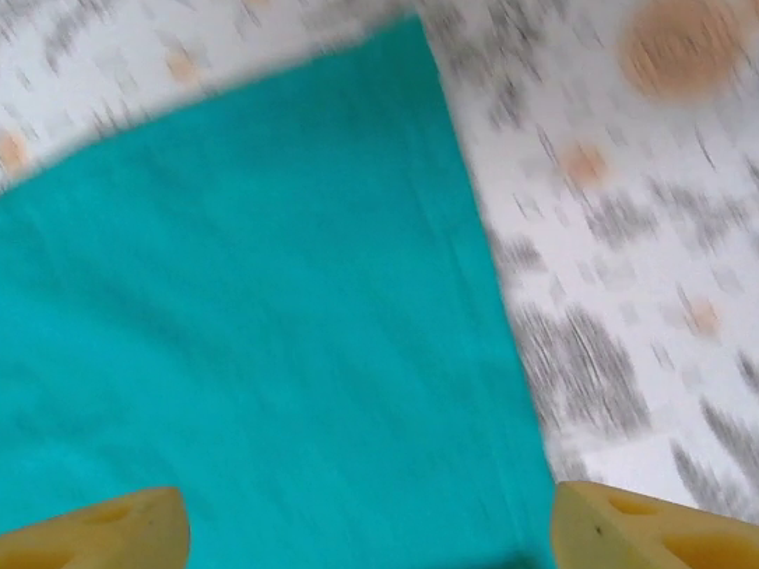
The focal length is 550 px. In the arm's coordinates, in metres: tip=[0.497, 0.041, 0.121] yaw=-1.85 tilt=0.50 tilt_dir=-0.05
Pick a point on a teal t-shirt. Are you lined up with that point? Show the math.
Teal t-shirt: at (236, 308)
Going straight down, the gripper lands at: (402, 414)
Error right in the picture: about -0.059 m
Error up in the picture: about 0.039 m
Picture right, in the arm's axes = (cos(yaw), sin(yaw)) = (cos(-1.85), sin(-1.85)) = (-0.276, -0.961)
Picture up, in the arm's axes = (-sin(yaw), cos(yaw)) = (0.961, -0.276)
Move = error right * picture right + error up * picture up = -0.059 * (-0.276, -0.961) + 0.039 * (0.961, -0.276) = (0.054, 0.046) m
Target = tip + move = (0.497, 0.041) + (0.054, 0.046) = (0.551, 0.087) m
Distance to move = sqrt(0.054^2 + 0.046^2) = 0.071 m
Lined up (within 0.02 m)? 0.071 >= 0.02, so no
